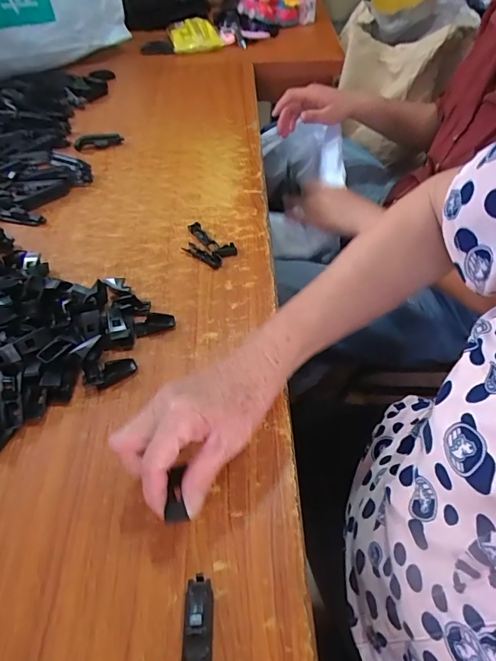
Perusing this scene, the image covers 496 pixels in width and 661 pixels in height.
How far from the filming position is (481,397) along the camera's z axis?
249 mm

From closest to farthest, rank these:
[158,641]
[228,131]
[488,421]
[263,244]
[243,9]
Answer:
[488,421] < [158,641] < [263,244] < [228,131] < [243,9]

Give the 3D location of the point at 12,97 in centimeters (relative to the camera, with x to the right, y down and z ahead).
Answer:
(-37.9, -37.6, 69.9)

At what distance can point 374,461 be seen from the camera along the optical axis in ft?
1.42

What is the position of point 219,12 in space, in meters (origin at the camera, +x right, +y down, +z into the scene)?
(-0.068, -0.763, 1.039)

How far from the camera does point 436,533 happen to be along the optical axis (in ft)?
0.88

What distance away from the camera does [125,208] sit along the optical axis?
0.58 m

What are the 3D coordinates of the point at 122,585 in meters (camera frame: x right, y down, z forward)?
(-0.090, 0.182, 0.311)

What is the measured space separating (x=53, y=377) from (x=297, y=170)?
68.0cm

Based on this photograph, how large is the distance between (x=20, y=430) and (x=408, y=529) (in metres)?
0.33

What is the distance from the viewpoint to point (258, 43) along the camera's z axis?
948 mm

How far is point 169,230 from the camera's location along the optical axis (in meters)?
0.56

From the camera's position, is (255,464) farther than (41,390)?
No

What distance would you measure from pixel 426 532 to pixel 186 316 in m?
0.30

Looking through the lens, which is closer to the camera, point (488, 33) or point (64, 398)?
point (64, 398)

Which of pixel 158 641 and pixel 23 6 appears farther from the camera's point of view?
pixel 23 6

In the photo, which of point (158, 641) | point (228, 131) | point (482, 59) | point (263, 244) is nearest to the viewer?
point (158, 641)

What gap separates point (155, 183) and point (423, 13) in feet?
2.74

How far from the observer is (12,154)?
0.63 meters

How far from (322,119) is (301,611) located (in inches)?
27.76

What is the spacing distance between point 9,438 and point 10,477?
0.118 feet

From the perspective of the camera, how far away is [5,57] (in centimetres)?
75.8

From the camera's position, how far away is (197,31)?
0.91 meters
